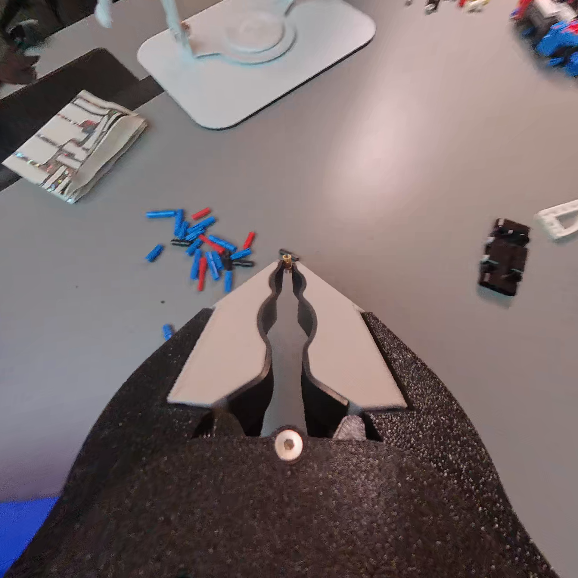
how far the folded printed paper packet at x=78, y=147 from the stand at x=312, y=62
(in inches) Digits only.
=> 9
Is the stand at x=312, y=62 or is the flat black studded block at x=503, y=258 the farther one from the camera?
=> stand
The surface at x=269, y=238 — depth? (in inches) Digits only.
=> 8
What is the depth value of the folded printed paper packet at x=78, y=147? (in inches) Digits only.
=> 9
